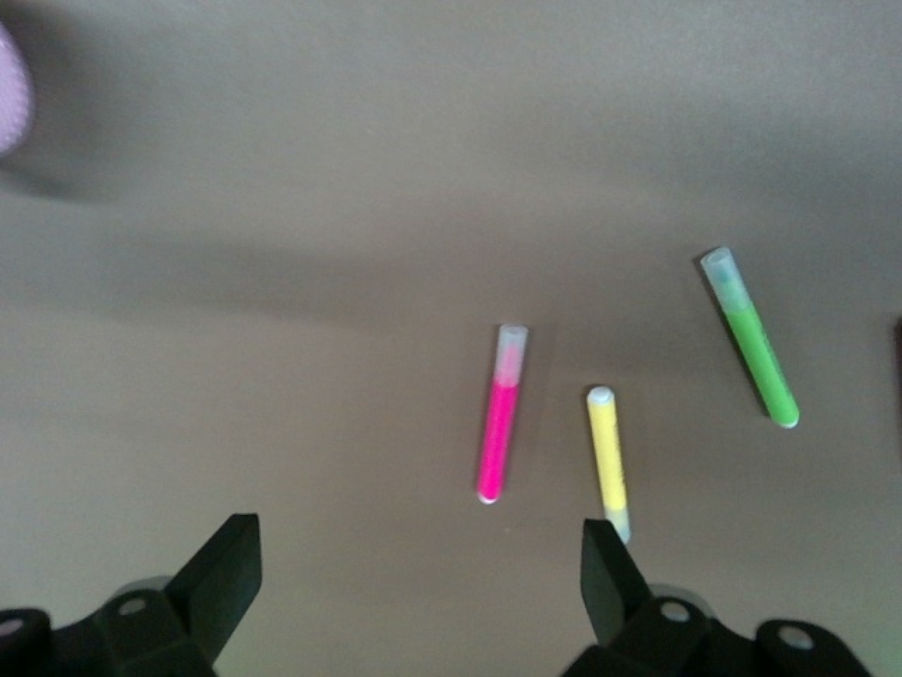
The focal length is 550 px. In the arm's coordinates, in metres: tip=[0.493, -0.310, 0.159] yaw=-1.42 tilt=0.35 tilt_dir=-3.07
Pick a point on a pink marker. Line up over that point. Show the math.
Pink marker: at (512, 334)
Where the gripper would land: (444, 325)
Gap right in the image ≈ 0.039 m
Gap up in the image ≈ -0.004 m
Image right, in the arm's axes = (cos(yaw), sin(yaw)) = (cos(-1.42), sin(-1.42)) = (0.150, -0.989)
Image up, in the arm's axes = (-sin(yaw), cos(yaw)) = (0.989, 0.150)
Move = gap right · image right + gap up · image up = 0.039 · (0.150, -0.989) + (-0.004) · (0.989, 0.150) = (0.002, -0.039) m
Goal = tip + move = (0.493, -0.310) + (0.002, -0.039) = (0.495, -0.349) m
Distance to move = √(0.002² + (-0.039)²) = 0.039 m
Lined up before the move (within 0.02 m)? 0.039 ≥ 0.02, so no
